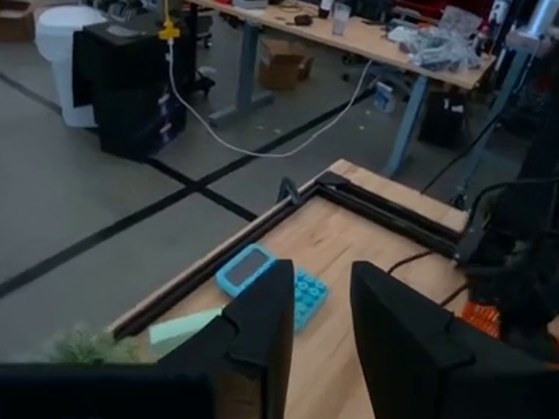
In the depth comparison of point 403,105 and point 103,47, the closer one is point 103,47.
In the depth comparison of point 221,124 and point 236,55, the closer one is point 221,124.
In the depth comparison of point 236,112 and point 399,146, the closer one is point 399,146.
